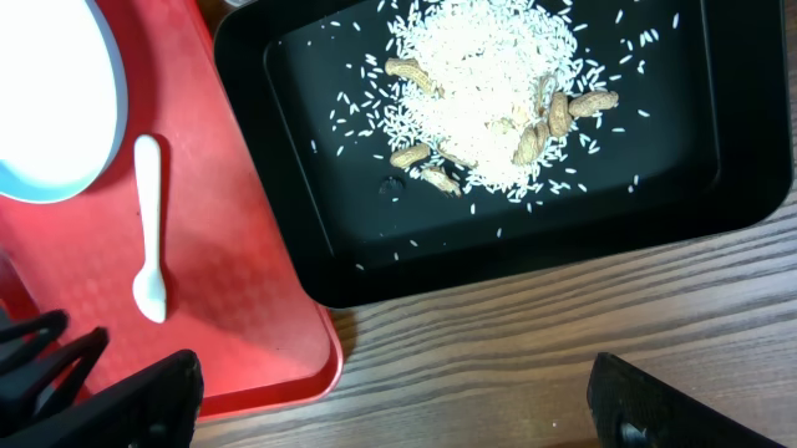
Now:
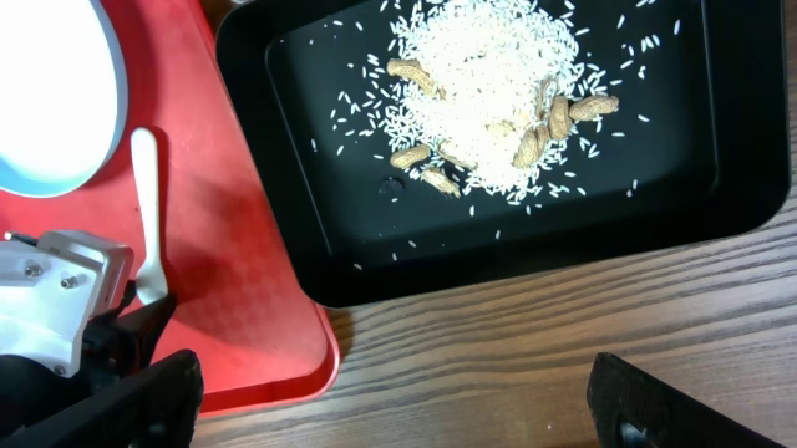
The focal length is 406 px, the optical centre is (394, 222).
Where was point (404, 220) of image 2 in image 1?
[405, 220]
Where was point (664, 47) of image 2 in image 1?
[663, 42]
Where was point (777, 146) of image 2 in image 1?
[779, 138]
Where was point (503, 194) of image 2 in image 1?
[504, 192]
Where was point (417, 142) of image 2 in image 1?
[417, 141]
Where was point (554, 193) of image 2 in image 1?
[555, 190]
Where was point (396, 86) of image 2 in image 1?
[395, 86]
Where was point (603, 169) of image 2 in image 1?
[604, 165]
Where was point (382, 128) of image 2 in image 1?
[382, 128]
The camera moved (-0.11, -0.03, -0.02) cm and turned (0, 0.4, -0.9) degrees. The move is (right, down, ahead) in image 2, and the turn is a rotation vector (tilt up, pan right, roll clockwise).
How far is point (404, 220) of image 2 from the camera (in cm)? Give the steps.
In image 1: (405, 220)
Lens distortion: small
Without the rotation = (405, 220) rotated by (0, -0.4, 0.9) degrees = (402, 220)
Parallax in x = 402 - 404 = -2 px, too small to triangulate
Depth ≈ 27.5 cm
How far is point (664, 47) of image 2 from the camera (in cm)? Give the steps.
In image 1: (663, 42)
Lens distortion: small
Without the rotation = (663, 42) rotated by (0, -0.4, 0.9) degrees = (662, 47)
Parallax in x = 662 - 664 = -2 px, too small to triangulate
Depth ≈ 21.8 cm
